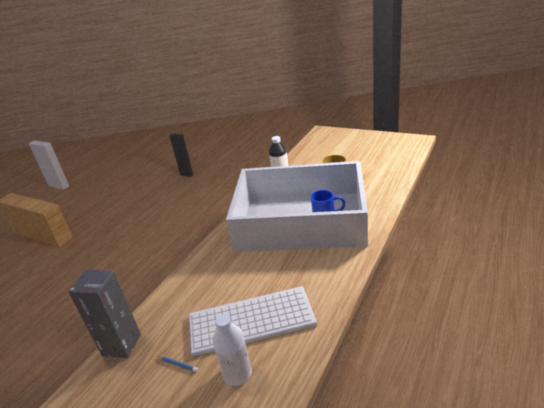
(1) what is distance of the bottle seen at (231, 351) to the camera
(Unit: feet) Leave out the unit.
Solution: 2.9
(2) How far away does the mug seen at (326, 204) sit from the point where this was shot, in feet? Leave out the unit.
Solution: 4.4
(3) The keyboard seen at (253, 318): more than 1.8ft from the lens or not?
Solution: yes
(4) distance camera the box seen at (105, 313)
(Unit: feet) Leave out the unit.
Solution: 3.1
